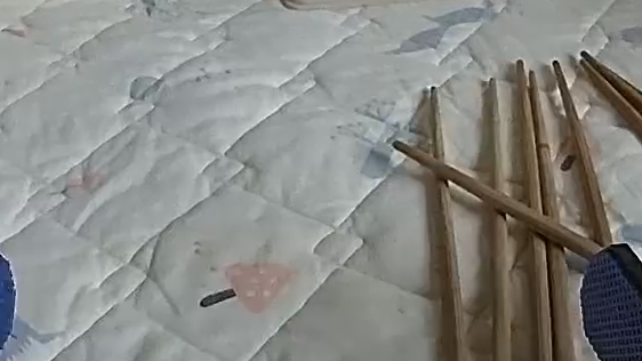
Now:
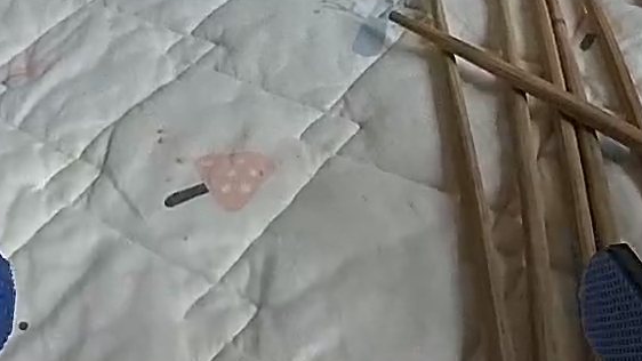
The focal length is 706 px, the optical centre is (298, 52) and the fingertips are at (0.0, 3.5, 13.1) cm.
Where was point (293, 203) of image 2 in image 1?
[304, 306]
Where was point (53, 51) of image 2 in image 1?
[105, 167]
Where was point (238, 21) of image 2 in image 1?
[264, 145]
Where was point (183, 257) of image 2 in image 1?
[214, 348]
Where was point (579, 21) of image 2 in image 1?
[563, 143]
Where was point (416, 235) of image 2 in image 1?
[403, 335]
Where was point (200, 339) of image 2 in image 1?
out of view
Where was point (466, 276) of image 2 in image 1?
out of view
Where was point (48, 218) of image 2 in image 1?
[103, 312]
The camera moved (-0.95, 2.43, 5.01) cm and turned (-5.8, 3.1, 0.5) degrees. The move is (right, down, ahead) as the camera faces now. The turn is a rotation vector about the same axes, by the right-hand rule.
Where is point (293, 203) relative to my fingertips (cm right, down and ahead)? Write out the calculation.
Match in image 1: (304, 306)
Lens distortion: too large to triangulate
Depth ≈ 22.1 cm
Right of the camera = (x - centre x) · depth / focal length = (293 - 298) · 22.1 / 706 = -0.2 cm
Down from the camera = (y - centre y) · depth / focal length = (203 - 52) · 22.1 / 706 = 4.7 cm
Offset = (right, down, depth) - fingertips = (-0.2, 4.7, 22.1) - (0.0, 3.5, 13.1) = (-0.2, 1.2, 9.0) cm
Between the fingers? no
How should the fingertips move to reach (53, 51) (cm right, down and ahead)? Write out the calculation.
Match in image 1: (105, 167)
Lens distortion: too large to triangulate
Depth ≈ 29.2 cm
Right of the camera ≈ -10.6 cm
Down from the camera ≈ 0.0 cm
Offset = (right, down, depth) - fingertips = (-10.6, 0.0, 29.2) - (0.0, 3.5, 13.1) = (-10.6, -3.5, 16.1) cm
Between the fingers? no
